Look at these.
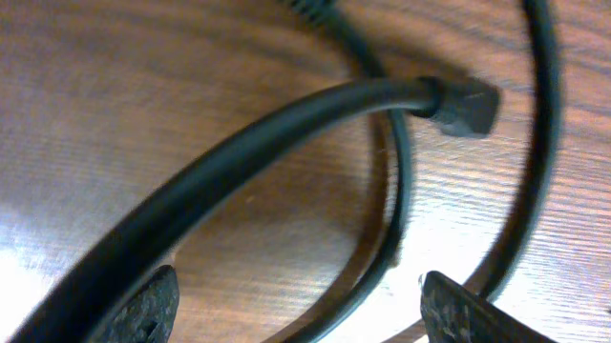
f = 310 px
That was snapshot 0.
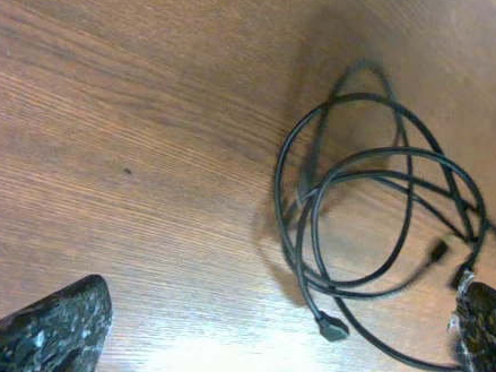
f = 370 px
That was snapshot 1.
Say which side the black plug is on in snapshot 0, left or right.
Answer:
Right
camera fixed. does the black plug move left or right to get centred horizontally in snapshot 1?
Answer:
Left
